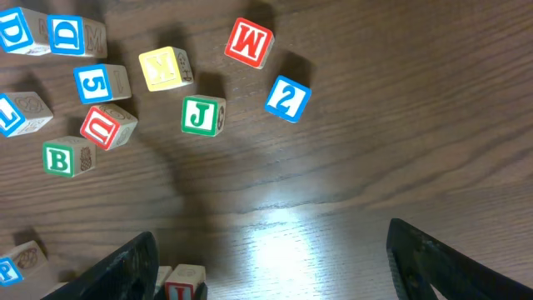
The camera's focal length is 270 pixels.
gripper close to the yellowish cube near 165,65: should it move right or left to line up? left
moving the green cube near 204,107 right: does that increase its distance from the gripper? Reply YES or NO. NO
In this image, which way should the gripper move vertically to get farther from the yellowish cube near 165,65? Answer up or down. down
